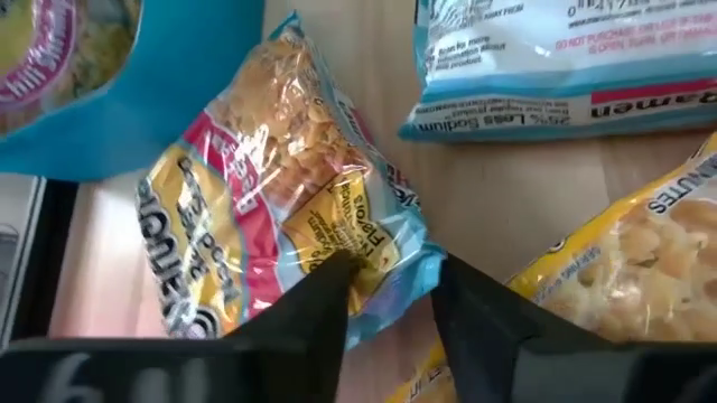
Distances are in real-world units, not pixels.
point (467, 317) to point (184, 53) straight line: 155 millimeters.
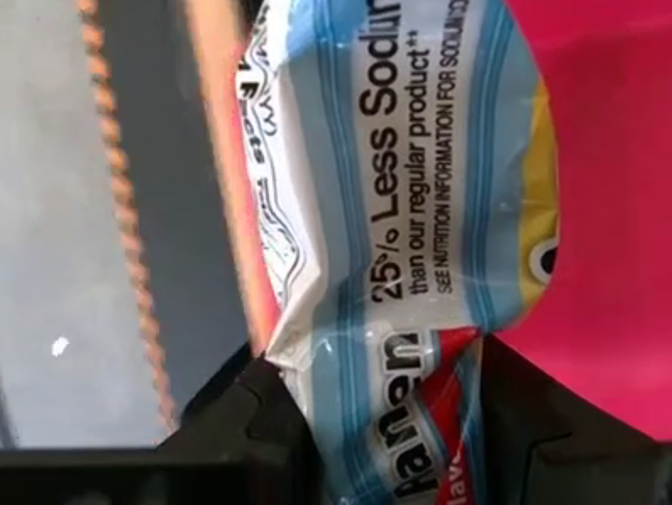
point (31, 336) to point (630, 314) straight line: 1526 millimeters.
